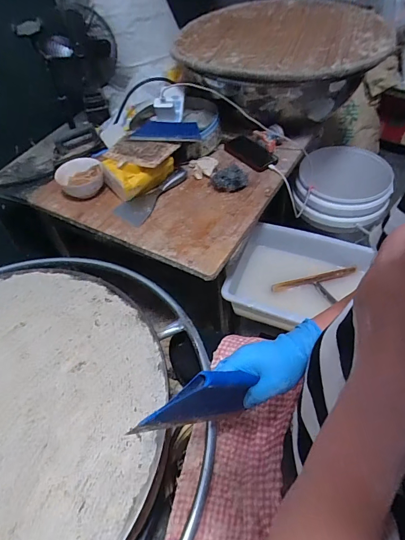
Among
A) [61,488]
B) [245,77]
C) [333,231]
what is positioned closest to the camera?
[61,488]

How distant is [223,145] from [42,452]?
2.745ft

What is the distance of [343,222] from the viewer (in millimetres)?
1093

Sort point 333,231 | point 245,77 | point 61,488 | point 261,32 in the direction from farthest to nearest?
point 333,231
point 261,32
point 245,77
point 61,488

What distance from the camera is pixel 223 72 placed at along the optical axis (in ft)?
2.802

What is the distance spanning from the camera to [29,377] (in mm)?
593

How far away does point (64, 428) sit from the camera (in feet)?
1.748

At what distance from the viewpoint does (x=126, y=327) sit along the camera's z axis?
0.633m

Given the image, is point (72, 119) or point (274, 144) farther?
point (72, 119)

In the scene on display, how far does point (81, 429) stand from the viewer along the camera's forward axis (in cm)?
53.0

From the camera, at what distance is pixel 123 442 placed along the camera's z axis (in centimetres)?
51.2

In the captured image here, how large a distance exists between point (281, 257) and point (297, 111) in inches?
16.48

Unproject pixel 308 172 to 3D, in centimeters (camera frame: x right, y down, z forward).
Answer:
(34.3, -31.4, 112.2)

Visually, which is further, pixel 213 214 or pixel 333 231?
pixel 333 231

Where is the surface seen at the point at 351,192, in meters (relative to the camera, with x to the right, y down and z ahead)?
(0.524, -0.274, 1.219)

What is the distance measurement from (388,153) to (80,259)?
1541mm

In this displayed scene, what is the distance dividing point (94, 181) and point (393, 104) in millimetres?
1360

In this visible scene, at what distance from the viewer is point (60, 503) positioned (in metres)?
0.472

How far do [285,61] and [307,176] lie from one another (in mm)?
372

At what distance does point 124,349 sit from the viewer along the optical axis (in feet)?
1.992

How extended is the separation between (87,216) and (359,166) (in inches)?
36.88

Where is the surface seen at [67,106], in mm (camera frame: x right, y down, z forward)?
(-438, -530, 1141)

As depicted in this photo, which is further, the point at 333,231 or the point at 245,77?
the point at 333,231
